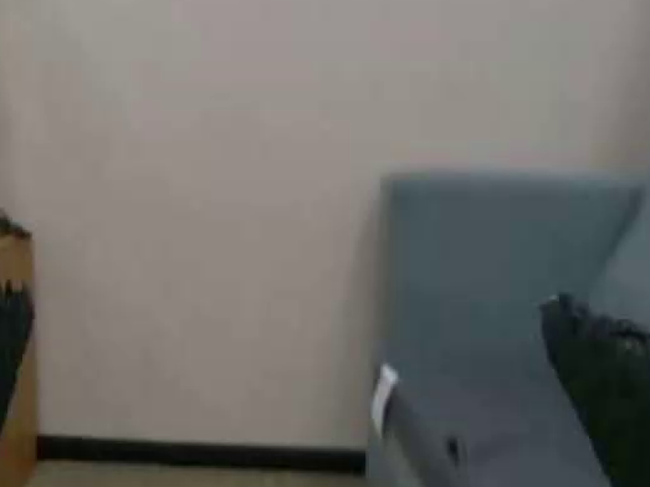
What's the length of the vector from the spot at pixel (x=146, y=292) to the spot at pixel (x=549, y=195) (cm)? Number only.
91
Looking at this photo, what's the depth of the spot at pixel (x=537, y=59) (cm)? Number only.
150
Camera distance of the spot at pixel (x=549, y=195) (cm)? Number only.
135
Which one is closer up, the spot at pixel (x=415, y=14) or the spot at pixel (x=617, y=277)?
spot at pixel (x=617, y=277)
